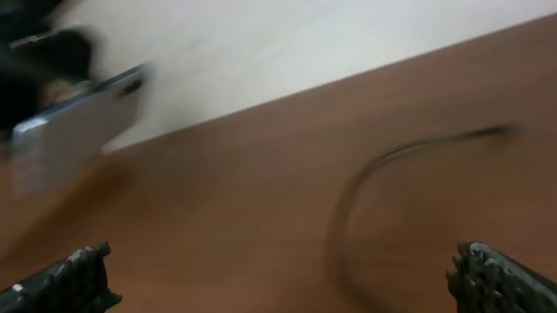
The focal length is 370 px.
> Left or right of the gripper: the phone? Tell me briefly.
I'd say left.
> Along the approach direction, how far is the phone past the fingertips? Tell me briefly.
18.5cm from the fingertips.
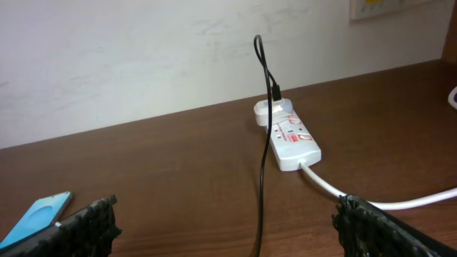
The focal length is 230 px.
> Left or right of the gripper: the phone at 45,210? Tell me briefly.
I'd say left.
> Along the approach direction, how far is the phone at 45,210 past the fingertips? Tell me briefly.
21.1cm from the fingertips.
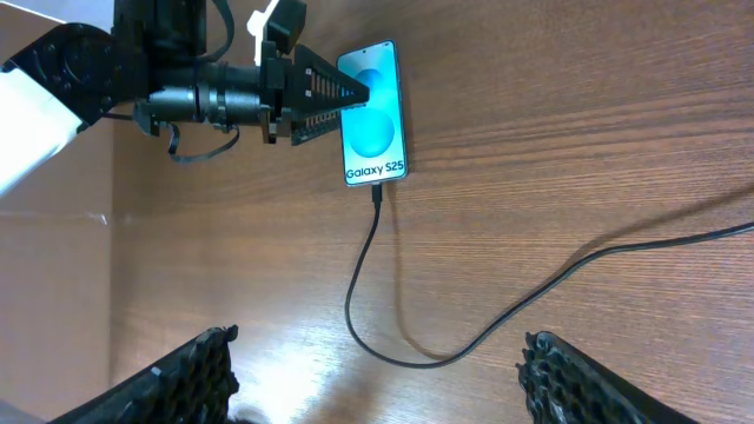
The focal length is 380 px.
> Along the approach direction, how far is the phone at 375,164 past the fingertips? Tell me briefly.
31.5cm from the fingertips.
